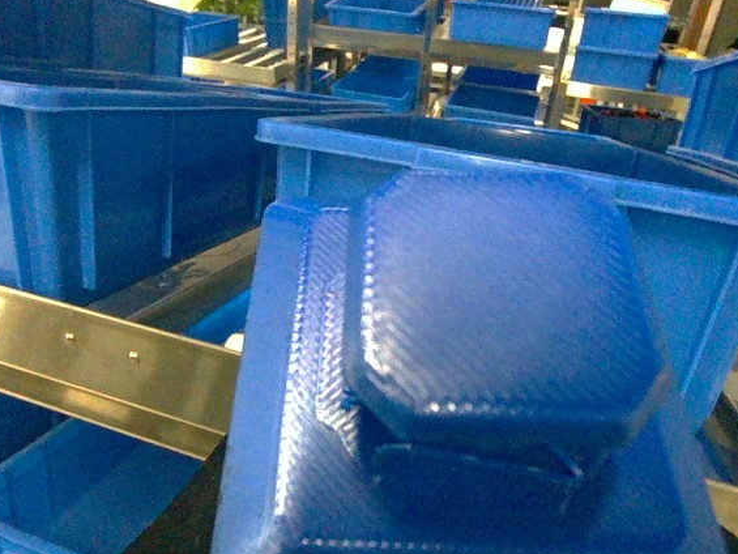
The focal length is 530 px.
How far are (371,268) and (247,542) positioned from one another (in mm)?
35

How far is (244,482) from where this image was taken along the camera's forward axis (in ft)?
0.22

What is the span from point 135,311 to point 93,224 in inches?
2.98

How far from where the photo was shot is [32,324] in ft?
1.31

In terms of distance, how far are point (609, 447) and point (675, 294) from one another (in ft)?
1.05

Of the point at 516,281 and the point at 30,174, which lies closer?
the point at 516,281

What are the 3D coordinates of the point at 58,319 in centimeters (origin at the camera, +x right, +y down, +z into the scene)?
(-23.0, 3.2, 39.2)

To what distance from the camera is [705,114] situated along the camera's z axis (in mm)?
874

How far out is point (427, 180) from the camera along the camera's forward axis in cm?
7.6

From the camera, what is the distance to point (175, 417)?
1.258 ft

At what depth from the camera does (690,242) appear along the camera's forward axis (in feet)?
1.02

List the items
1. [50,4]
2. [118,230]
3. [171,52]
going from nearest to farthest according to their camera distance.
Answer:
[118,230]
[50,4]
[171,52]

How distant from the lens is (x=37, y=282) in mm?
404

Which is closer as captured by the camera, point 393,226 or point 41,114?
point 393,226

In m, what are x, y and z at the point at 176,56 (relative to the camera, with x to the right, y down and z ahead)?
(-0.374, -0.430, 1.029)

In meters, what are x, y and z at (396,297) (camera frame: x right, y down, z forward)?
(0.003, 0.002, 0.063)

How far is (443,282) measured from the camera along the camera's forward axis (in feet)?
0.21

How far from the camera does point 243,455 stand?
0.07 m

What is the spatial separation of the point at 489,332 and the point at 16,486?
2.710ft

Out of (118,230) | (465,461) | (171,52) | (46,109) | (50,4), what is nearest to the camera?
(465,461)

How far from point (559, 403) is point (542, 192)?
0.104ft

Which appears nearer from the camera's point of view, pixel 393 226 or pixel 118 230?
pixel 393 226

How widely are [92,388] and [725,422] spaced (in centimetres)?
47.7
